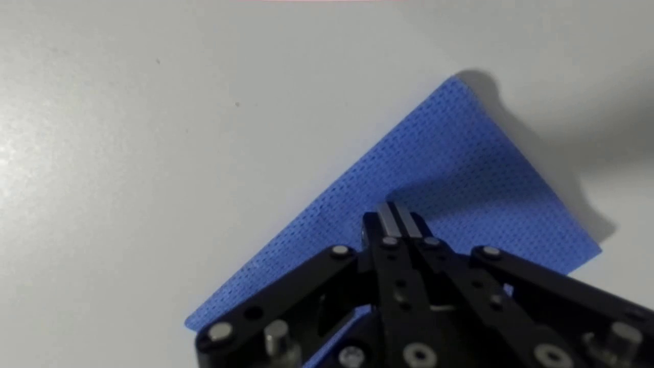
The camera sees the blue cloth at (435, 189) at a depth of 17.5 centimeters.
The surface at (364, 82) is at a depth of 17.5 centimeters.
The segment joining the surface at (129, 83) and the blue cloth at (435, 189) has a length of 14.7 centimeters.
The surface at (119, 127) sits 17.5 centimeters from the camera.
